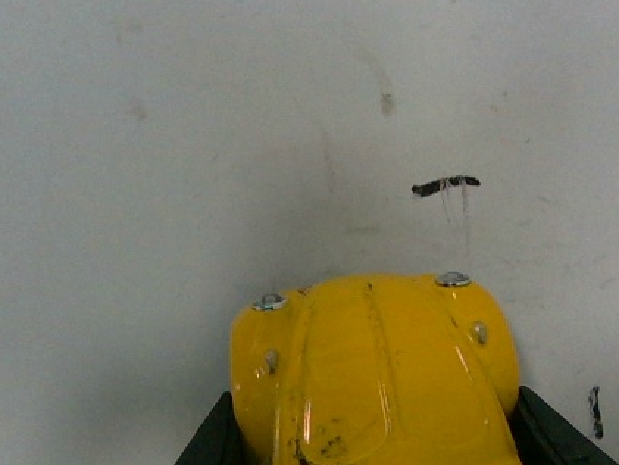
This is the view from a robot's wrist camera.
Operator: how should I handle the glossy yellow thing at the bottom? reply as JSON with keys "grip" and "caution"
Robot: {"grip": "firm and even from both sides", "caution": "smooth finish may slip, avoid pressing on the metal studs"}
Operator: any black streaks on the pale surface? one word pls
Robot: Yes
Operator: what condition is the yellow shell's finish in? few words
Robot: Shiny but smudged and scuffed
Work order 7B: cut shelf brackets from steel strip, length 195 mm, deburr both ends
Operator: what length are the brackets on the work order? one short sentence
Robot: The brackets are to be cut to 195 mm.
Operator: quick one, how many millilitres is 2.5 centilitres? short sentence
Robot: 2.5 centilitres is 25 millilitres.
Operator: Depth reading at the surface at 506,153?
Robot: 123 millimetres.
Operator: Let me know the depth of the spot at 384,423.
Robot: 77 millimetres.
